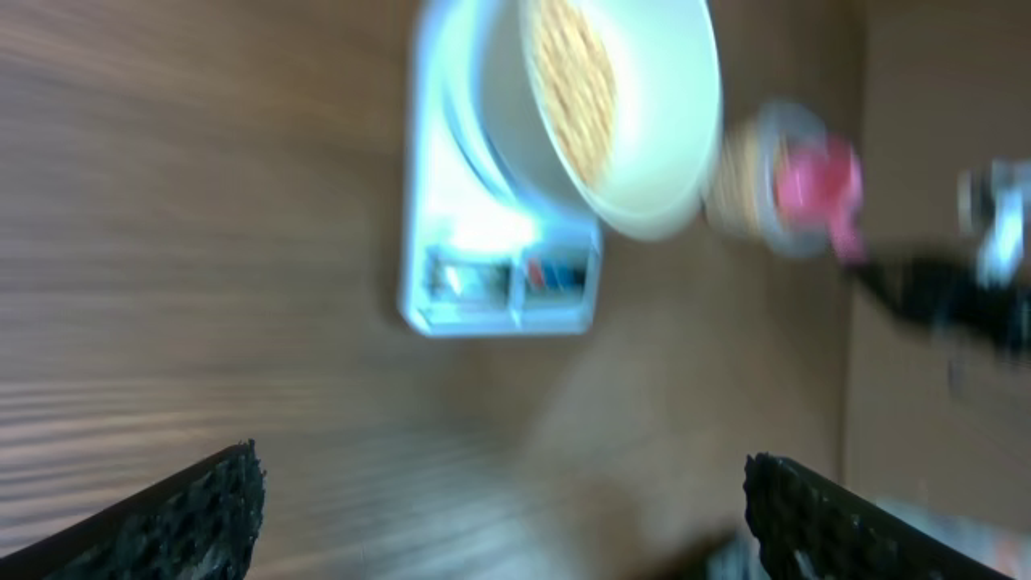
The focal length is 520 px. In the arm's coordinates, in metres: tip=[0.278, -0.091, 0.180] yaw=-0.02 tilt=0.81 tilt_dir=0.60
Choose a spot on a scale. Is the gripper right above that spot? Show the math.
Scale: pixel (503, 250)
Where the gripper would land: (241, 355)
Gap right in the image ≈ 0.142 m
Gap up in the image ≈ 0.055 m
Image right, in the arm's axes = (cos(yaw), sin(yaw)) = (cos(-0.02), sin(-0.02)) = (1.000, -0.020)
Image up, in the arm's axes = (-sin(yaw), cos(yaw)) = (0.020, 1.000)
Move = gap right · image right + gap up · image up = 0.142 · (1.000, -0.020) + 0.055 · (0.020, 1.000) = (0.143, 0.052) m
Target = tip + move = (0.278, -0.091) + (0.143, 0.052) = (0.421, -0.039) m
Length of the move = √(0.143² + 0.052²) = 0.152 m
Lined up (within 0.02 m)? 0.152 ≥ 0.02, so no
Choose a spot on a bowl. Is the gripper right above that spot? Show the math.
Bowl: pixel (646, 192)
Where the gripper would land: (241, 355)
Gap right in the image ≈ 0.213 m
Gap up in the image ≈ 0.092 m
Image right, in the arm's axes = (cos(yaw), sin(yaw)) = (cos(-0.02), sin(-0.02)) = (1.000, -0.020)
Image up, in the arm's axes = (-sin(yaw), cos(yaw)) = (0.020, 1.000)
Move = gap right · image right + gap up · image up = 0.213 · (1.000, -0.020) + 0.092 · (0.020, 1.000) = (0.215, 0.088) m
Target = tip + move = (0.278, -0.091) + (0.215, 0.088) = (0.493, -0.003) m
Length of the move = √(0.215² + 0.088²) = 0.232 m
Lined up (within 0.02 m)? 0.232 ≥ 0.02, so no
